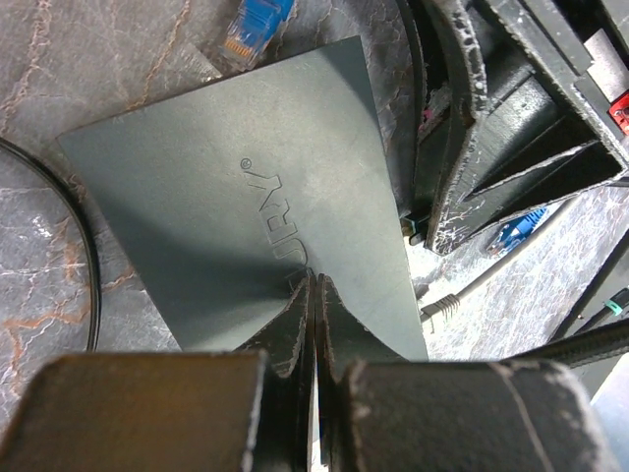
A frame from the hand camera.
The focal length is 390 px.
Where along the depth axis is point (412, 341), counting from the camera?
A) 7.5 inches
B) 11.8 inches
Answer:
A) 7.5 inches
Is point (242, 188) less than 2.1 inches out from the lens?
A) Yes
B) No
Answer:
B) No
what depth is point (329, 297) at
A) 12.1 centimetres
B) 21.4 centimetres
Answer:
A) 12.1 centimetres
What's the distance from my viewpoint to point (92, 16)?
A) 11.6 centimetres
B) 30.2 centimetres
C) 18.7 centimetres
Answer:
A) 11.6 centimetres
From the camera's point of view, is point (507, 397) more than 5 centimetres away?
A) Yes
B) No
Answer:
B) No
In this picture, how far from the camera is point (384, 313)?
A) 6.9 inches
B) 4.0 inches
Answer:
A) 6.9 inches
